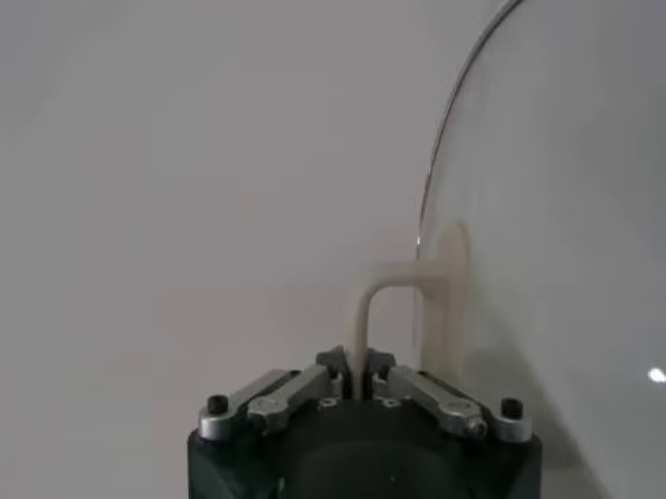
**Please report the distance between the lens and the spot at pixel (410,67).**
about 44.3 centimetres

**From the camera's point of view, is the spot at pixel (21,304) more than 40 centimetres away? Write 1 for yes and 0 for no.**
1

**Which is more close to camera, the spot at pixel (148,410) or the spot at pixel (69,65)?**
the spot at pixel (69,65)

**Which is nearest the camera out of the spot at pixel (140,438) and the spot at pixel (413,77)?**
the spot at pixel (413,77)

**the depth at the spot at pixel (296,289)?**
about 57.2 centimetres

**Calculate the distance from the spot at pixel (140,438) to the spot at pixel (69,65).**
about 46.9 centimetres

